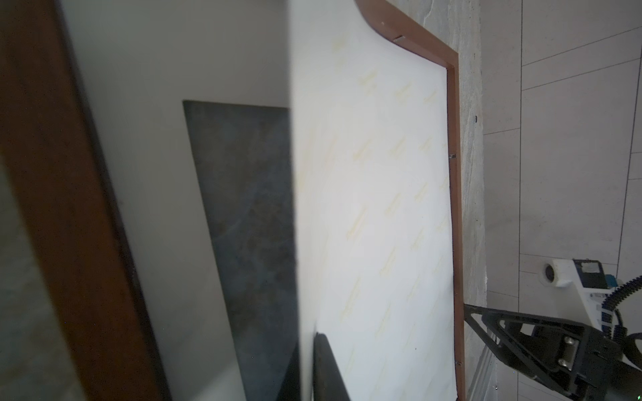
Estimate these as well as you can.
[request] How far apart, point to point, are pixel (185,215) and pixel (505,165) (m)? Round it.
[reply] 0.57m
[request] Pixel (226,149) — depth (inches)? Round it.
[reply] 4in
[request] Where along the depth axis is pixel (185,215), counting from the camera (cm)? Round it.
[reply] 8cm
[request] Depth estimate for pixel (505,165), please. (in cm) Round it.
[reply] 44cm
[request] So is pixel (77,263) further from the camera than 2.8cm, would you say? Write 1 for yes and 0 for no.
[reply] 1
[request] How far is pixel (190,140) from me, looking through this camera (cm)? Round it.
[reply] 8cm
